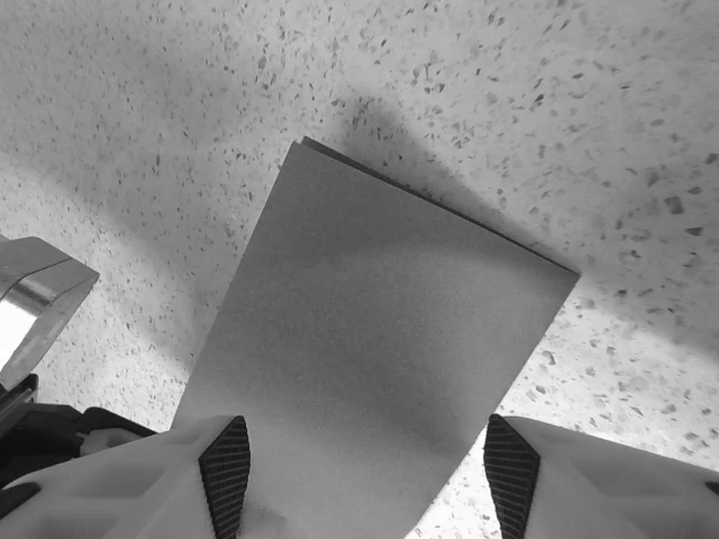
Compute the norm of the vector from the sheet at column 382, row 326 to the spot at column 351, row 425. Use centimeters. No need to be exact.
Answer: 4 centimeters
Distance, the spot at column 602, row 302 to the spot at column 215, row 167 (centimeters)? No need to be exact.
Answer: 17 centimeters
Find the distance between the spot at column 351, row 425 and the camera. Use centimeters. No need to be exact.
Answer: 15 centimeters
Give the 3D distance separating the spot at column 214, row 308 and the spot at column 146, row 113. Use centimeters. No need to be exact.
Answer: 11 centimeters
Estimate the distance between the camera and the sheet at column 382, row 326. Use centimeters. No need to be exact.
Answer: 14 centimeters
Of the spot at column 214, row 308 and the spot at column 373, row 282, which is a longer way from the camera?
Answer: The spot at column 214, row 308
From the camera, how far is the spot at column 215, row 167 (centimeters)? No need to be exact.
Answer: 20 centimeters
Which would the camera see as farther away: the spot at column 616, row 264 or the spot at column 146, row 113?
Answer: The spot at column 146, row 113
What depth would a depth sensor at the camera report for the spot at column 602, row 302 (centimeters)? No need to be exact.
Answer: 12 centimeters
